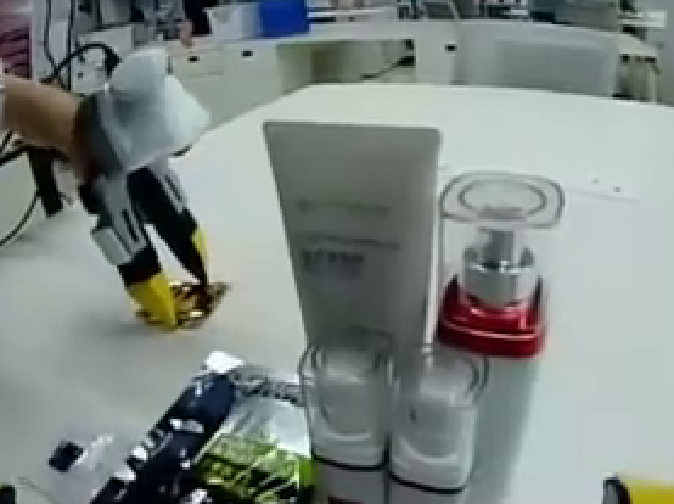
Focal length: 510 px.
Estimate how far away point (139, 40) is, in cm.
346.3
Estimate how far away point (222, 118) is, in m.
3.00
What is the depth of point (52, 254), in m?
0.55
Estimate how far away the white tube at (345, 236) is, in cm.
17.6
